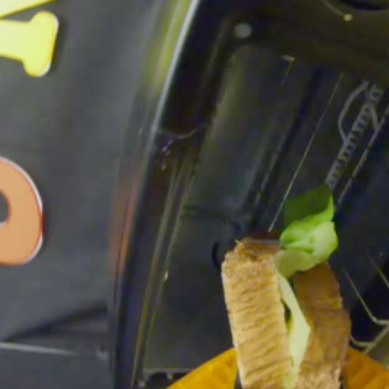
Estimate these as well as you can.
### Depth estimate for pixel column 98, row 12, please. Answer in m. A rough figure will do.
0.55m

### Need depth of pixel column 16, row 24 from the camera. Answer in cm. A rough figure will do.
55cm

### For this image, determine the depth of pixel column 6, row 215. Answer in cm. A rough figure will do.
73cm

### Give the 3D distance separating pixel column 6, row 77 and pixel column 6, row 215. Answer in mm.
299mm

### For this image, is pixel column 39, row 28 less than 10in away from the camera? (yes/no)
no

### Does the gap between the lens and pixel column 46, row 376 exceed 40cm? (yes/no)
yes

